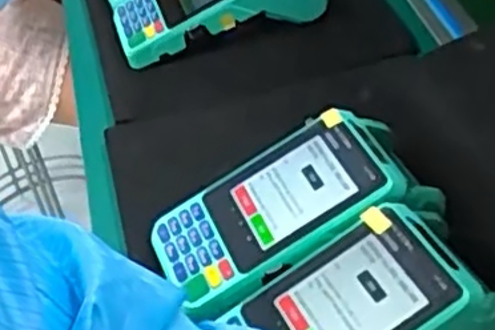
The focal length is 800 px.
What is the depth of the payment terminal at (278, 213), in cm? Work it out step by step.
Endpoints: (157, 262), (396, 155)
Physical span ≈ 15.8 cm
Apparent span = √((396 - 157)² + (262 - 155)²) = 262 px
Distance from the camera = focal length · physical span / apparent span = 800 · 15.8 / 262 = 48.2 cm
